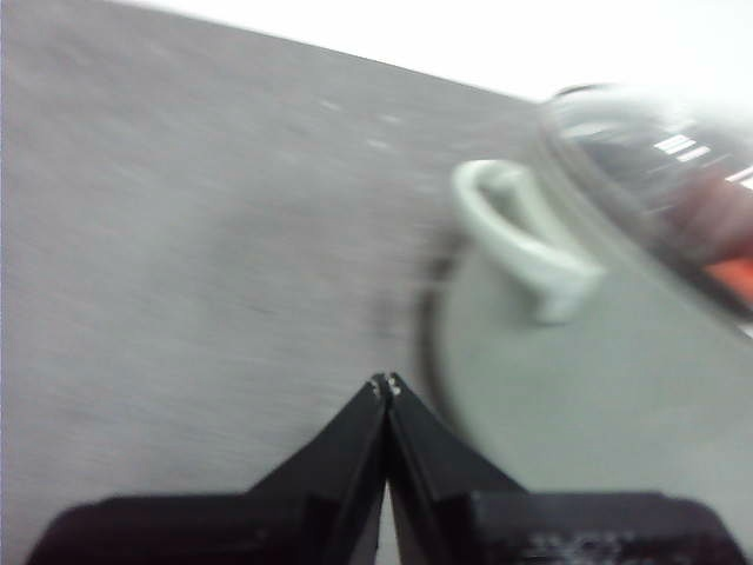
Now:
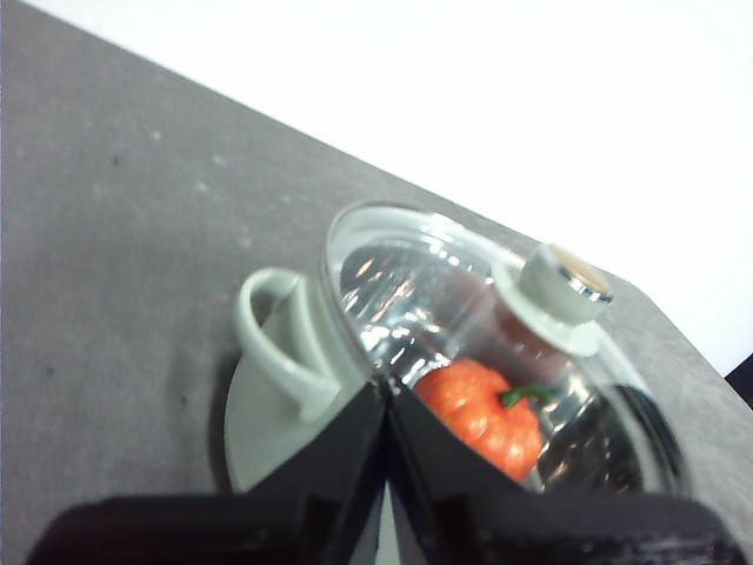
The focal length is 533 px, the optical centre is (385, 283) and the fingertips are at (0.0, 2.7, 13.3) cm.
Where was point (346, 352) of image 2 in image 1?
[601, 229]
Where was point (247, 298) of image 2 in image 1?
[468, 188]
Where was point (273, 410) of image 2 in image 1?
[503, 315]
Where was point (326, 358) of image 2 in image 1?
[577, 240]
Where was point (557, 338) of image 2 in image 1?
out of view
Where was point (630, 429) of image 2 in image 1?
out of view
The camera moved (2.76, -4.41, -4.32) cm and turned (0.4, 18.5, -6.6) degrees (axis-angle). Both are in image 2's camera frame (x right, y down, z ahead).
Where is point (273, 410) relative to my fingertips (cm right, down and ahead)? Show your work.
Same point in image 1: (503, 315)
Lens distortion: small
Corrected for the turn = (503, 315) rotated by (-0.4, -18.5, 6.6) degrees = (325, 321)
Parallax in y = 321 − 410 = -89 px
Pixels from centre = 321 − 283 = 38 px
Depth = (focal length × move down − pixels from centre × move ahead) / parallax = (533 × (-4.41) − 38 × (-4.32)) / (-89) = (-2350.53 − (-164.16)) / (-89) = -2186.37 / (-89) = 24.6 cm
Right of the camera = (x − centre x) × depth / focal length = (273 − 385) × 24.6 / 533 = -5.2 cm
Down from the camera = (y − centre y) × depth / focal length = (410 − 283) × 24.6 / 533 = 5.9 cm
From the fingertips = (right, down, depth) − fingertips = (-5.2, 5.9, 24.6) − (0.0, 2.7, 13.3) = (-5.2, 3.2, 11.3) cm
Between the fingers? no
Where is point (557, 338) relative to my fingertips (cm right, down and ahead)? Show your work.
Same point in image 1: out of view, so can't triangulate
Depth by eye ≈ 26.3 cm
Right of the camera = (x − centre x) × depth / focal length = (557 − 385) × 26.3 / 533 = 8.5 cm
Down from the camera = (y − centre y) × depth / focal length = (338 − 283) × 26.3 / 533 = 2.7 cm
From the fingertips = (right, down, depth) − fingertips = (8.5, 2.7, 26.3) − (0.0, 2.7, 13.3) = (8.5, 0.0, 13.0) cm
Between the fingers? no
